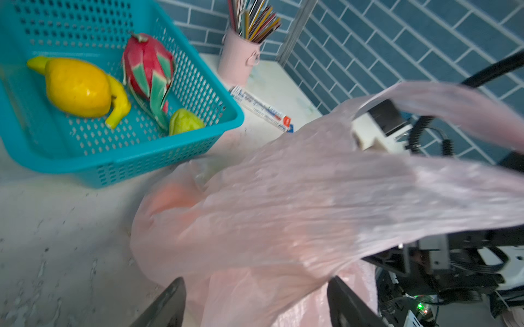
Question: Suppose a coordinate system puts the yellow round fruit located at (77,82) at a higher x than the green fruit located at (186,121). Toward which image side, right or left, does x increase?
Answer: left

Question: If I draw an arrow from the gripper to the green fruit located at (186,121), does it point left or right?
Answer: left

